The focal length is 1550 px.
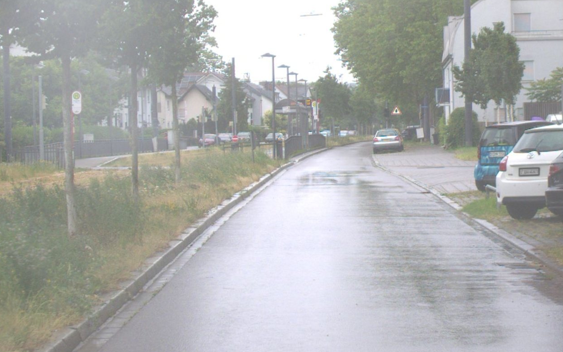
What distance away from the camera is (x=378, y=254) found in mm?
18996

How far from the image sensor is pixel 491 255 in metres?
18.7

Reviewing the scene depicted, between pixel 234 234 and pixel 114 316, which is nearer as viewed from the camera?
pixel 114 316

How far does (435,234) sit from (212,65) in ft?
34.2

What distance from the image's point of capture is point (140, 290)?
13.8m

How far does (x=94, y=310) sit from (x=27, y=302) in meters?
0.59

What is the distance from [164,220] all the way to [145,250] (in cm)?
356

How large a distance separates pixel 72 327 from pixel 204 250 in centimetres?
890

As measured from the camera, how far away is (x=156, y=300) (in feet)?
45.7

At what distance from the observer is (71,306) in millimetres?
11506

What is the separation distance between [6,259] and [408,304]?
11.4ft

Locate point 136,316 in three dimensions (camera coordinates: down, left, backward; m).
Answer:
(1.13, 1.18, -12.64)

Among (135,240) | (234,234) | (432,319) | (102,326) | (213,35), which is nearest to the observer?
(102,326)

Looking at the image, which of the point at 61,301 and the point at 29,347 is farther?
the point at 61,301

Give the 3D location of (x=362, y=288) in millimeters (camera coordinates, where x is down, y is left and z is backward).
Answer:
(1095, -799, -15160)

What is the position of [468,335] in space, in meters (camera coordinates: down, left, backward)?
(1.16, -1.37, -11.31)

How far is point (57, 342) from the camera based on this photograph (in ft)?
33.0

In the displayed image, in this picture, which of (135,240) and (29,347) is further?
(135,240)

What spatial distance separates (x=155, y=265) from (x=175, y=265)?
2.83 feet

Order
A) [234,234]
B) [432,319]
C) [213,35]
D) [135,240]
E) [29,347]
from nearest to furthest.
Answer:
1. [29,347]
2. [432,319]
3. [135,240]
4. [234,234]
5. [213,35]

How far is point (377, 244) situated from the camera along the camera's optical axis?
2024 centimetres

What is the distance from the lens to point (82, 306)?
11549mm

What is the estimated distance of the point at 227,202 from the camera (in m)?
27.5
